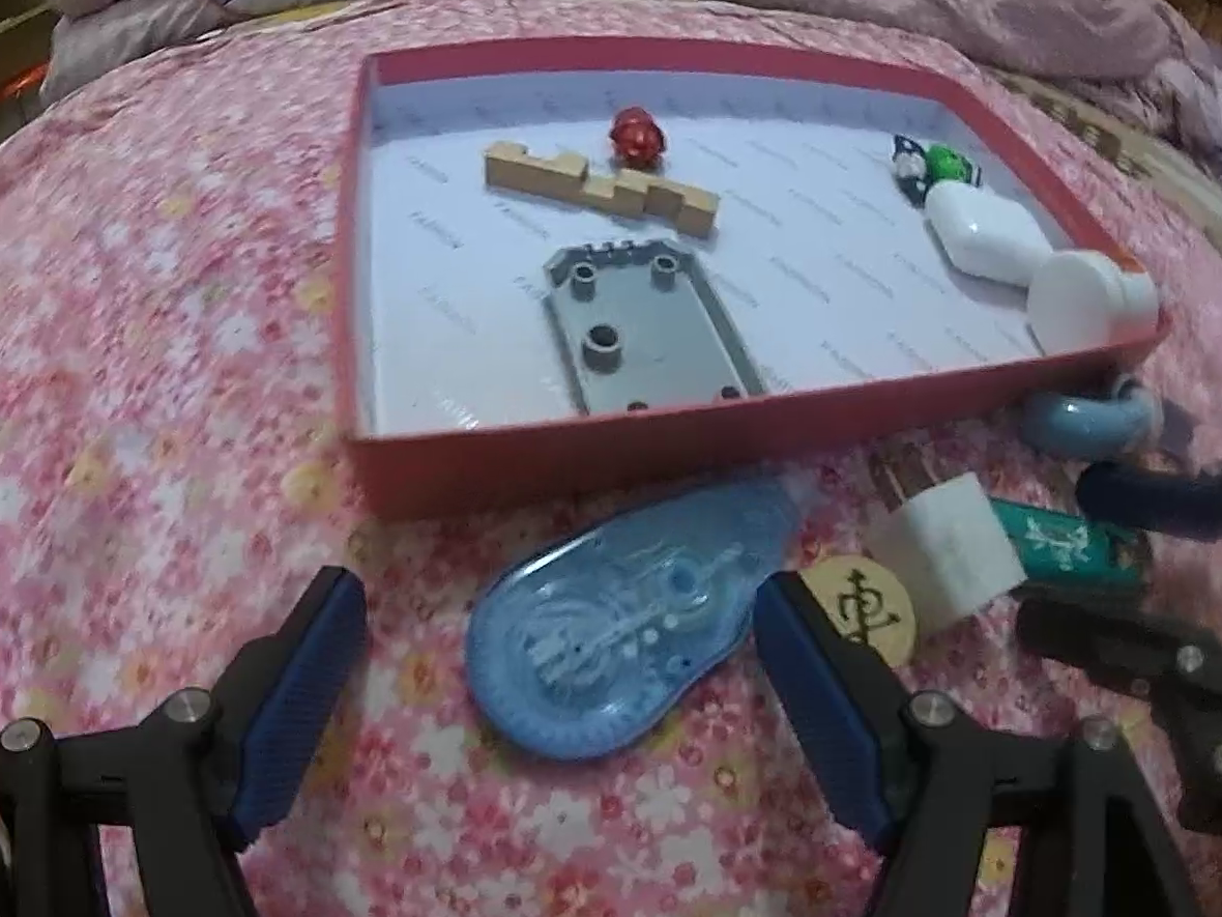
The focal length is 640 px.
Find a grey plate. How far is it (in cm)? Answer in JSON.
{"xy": [645, 331], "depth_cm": 16.2}
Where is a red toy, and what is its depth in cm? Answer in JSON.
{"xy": [637, 136], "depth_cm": 20.3}
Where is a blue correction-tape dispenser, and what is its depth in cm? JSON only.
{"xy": [614, 636], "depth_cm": 11.2}
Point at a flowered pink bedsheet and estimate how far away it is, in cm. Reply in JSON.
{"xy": [117, 346], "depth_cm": 15.8}
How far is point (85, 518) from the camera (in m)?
0.119
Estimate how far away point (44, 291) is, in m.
0.157
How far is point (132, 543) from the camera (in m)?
0.127
